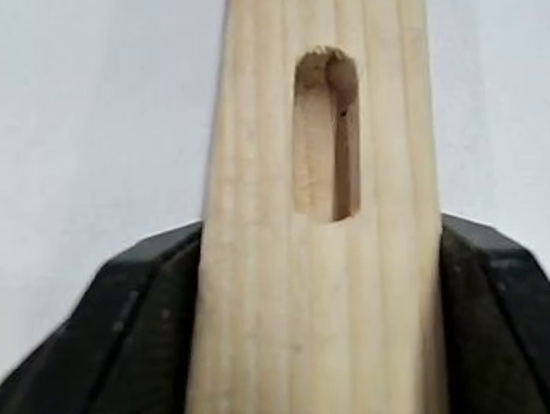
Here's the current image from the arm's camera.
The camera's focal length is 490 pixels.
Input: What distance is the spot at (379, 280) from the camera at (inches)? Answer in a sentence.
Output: Looking through the camera, the spot at (379, 280) is about 3.0 in away.
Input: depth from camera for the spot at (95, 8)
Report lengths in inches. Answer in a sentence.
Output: From the viewpoint of this photo, the spot at (95, 8) is 4.8 in away.
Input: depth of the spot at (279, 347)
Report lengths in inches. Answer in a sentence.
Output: Seen from the camera, the spot at (279, 347) lies at a depth of 2.9 in.
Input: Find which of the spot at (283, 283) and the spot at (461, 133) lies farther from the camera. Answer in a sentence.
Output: Checking the spot at (283, 283) against the spot at (461, 133), the farther from the camera turns out to be the spot at (461, 133).
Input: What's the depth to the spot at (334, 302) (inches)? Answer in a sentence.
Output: Seen from the camera, the spot at (334, 302) lies at a depth of 3.0 in.
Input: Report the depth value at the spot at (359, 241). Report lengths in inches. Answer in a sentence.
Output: Measured from the camera, the spot at (359, 241) is 3.1 in away.
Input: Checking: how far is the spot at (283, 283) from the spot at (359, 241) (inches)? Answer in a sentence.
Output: The vector from the spot at (283, 283) to the spot at (359, 241) has a length of 0.5 in.
